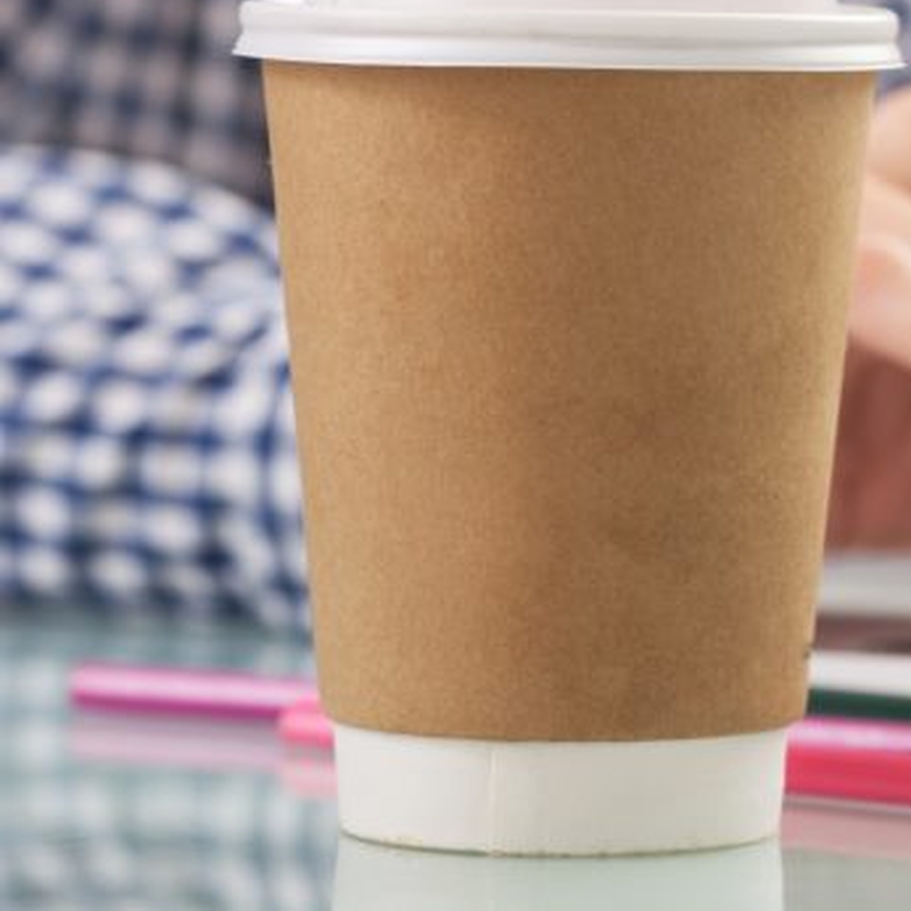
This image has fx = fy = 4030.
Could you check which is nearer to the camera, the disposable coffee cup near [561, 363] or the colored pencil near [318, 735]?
disposable coffee cup
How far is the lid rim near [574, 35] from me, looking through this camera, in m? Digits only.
0.522
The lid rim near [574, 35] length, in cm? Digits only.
8.6
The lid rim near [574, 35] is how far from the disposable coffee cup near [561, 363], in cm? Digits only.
4.4
